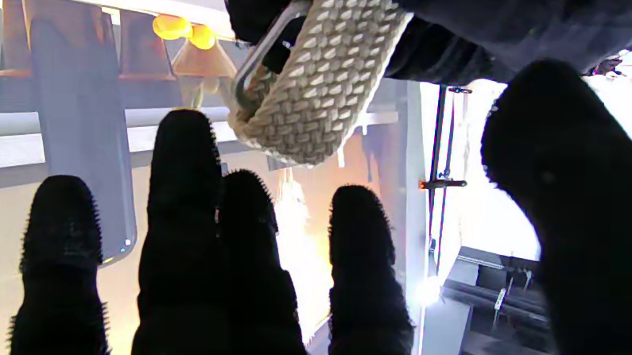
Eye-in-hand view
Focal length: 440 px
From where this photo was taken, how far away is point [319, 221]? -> 0.781m
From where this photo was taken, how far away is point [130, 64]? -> 0.432m
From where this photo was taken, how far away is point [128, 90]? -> 0.429m
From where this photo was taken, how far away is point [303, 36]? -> 0.137m
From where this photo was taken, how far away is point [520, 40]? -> 0.141m
